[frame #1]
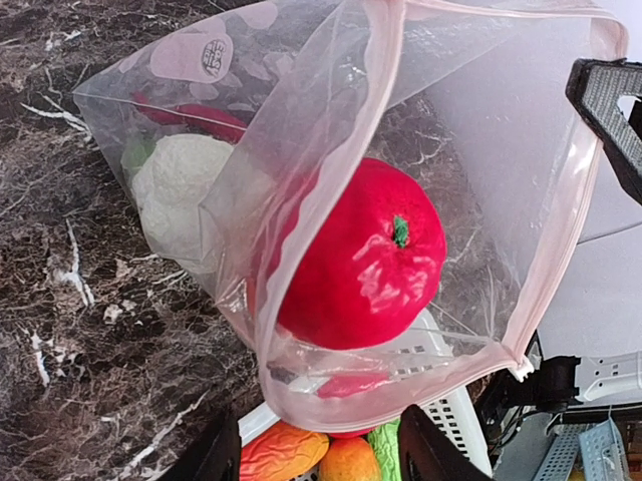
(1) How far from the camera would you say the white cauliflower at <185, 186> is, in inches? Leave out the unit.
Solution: 7.8
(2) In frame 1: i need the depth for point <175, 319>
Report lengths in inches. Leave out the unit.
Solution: 10.1
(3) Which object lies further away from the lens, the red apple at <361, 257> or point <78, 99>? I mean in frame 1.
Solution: point <78, 99>
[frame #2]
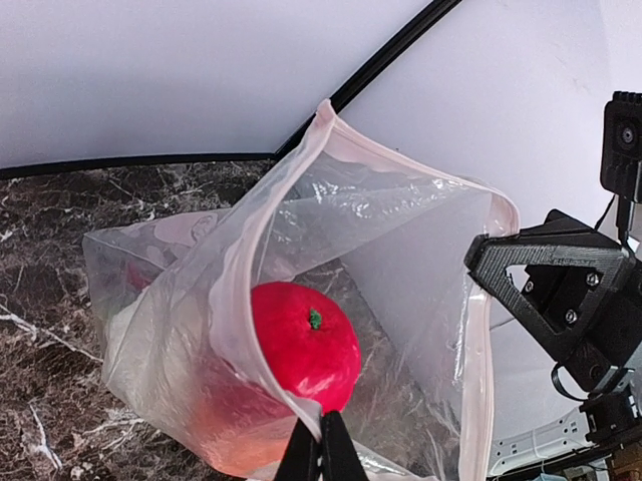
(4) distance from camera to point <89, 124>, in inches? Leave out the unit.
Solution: 15.8
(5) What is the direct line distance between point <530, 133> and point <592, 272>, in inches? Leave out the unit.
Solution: 21.3
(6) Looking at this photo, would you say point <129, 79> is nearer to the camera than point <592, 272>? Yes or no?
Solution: No.
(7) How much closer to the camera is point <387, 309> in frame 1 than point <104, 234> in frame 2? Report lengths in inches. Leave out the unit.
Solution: 11.5
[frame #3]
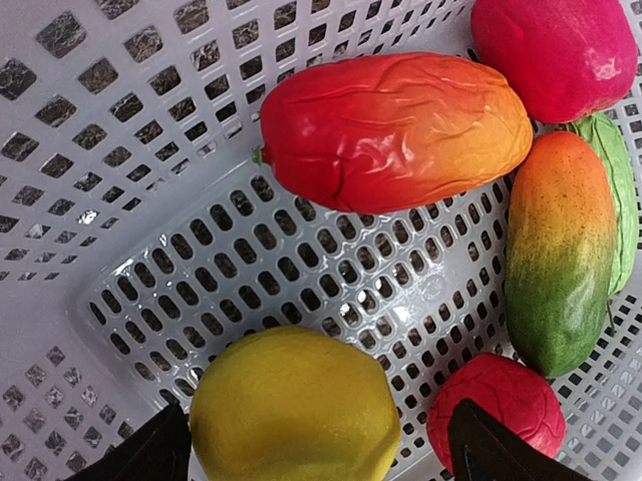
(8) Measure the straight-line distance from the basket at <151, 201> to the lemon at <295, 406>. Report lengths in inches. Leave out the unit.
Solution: 3.1
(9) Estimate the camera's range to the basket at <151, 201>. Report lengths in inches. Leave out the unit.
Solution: 4.1
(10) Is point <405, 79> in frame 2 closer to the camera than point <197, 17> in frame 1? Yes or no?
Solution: No.
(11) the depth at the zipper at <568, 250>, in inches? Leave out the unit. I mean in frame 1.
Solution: 4.3
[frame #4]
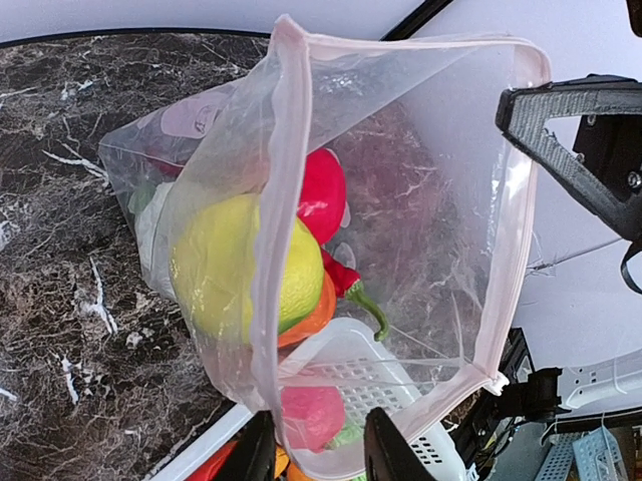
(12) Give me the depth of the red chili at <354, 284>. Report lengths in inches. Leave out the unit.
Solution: 9.8
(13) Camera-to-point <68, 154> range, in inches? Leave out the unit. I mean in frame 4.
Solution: 10.8
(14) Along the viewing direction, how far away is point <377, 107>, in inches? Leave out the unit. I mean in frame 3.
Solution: 3.6
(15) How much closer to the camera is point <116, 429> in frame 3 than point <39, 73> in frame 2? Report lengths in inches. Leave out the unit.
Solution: 6.6
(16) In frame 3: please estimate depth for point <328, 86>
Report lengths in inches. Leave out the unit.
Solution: 3.6
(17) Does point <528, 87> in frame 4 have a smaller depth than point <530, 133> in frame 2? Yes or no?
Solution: Yes.
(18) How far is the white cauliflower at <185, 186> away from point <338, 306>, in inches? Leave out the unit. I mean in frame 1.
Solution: 5.4
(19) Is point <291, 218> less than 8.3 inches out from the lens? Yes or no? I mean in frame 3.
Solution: Yes.
